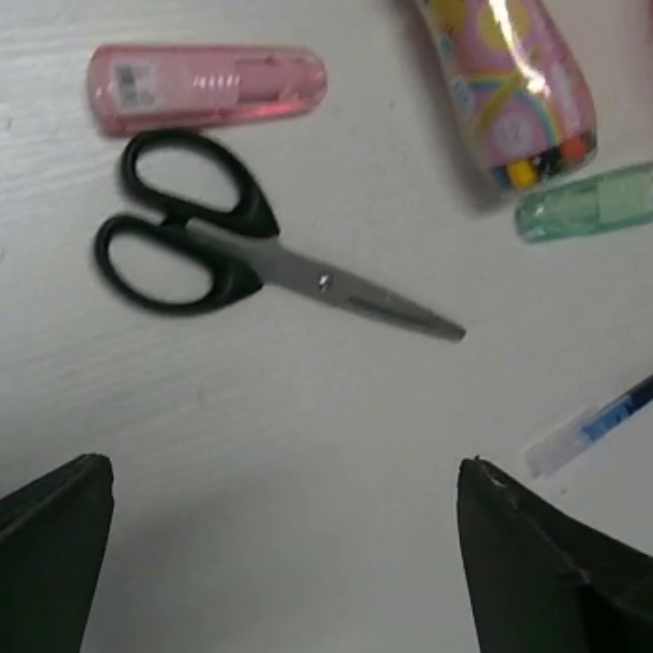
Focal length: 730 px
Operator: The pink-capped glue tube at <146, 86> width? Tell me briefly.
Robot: Close to 1.0 in.
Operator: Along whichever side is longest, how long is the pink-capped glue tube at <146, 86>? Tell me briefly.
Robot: About 3.3 in, I think.
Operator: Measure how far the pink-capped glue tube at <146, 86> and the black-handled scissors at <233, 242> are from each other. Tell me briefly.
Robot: Close to 2.4 in.
